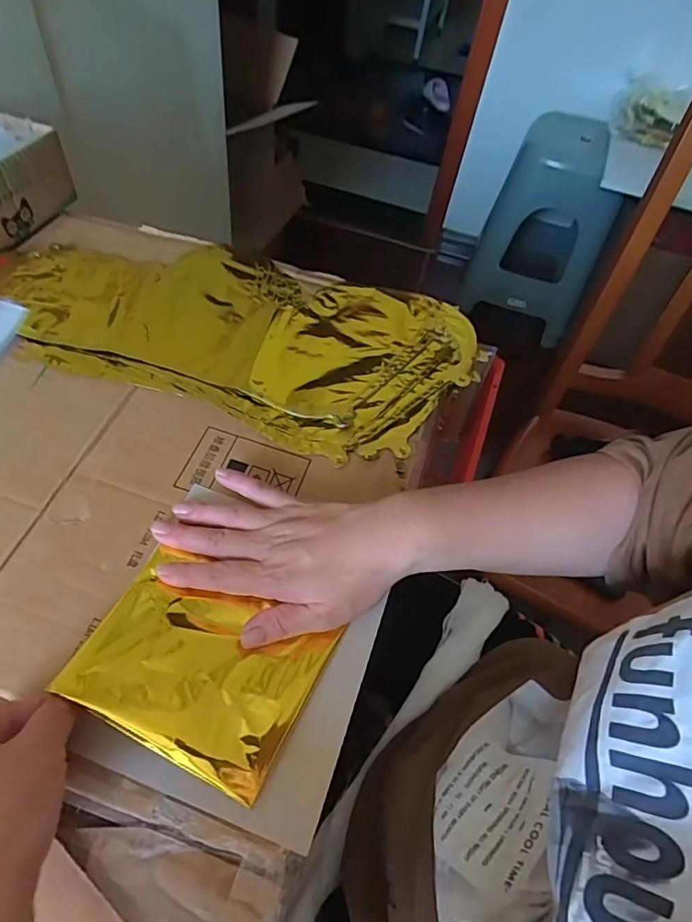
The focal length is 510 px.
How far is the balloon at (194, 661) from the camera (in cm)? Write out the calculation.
Edges: (105, 615), (298, 717)
True size ≈ 13.3 cm
Apparent size = √((298 - 105)² + (717 - 615)²) = 218 px
Depth = focal length · true size / apparent size = 510 · 13.3 / 218 = 31.1 cm
